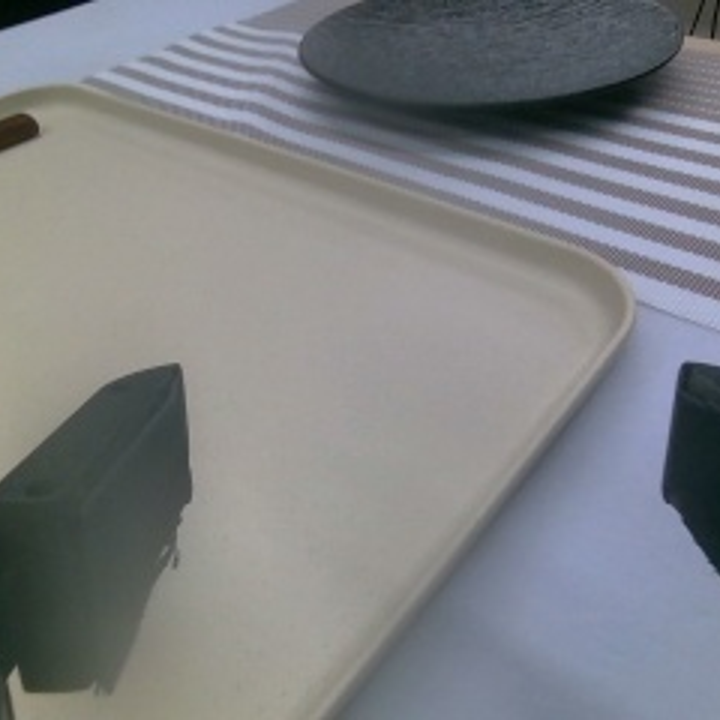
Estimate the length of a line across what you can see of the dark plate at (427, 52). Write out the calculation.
True size ≈ 19.3 cm
Edge pixels: (301, 54), (673, 54)
Apparent size = 673 - 301 = 372 px
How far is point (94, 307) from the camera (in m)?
0.23
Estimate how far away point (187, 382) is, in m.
0.20
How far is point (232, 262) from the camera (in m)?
0.24
